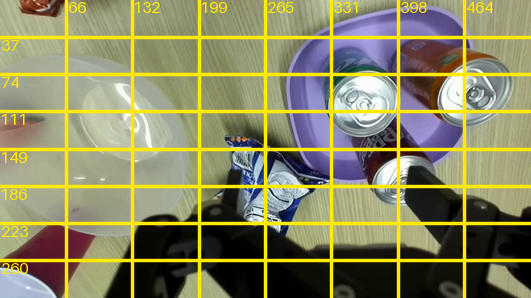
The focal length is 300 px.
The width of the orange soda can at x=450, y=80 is 0.06 metres.
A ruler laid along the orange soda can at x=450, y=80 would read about 0.11 metres.
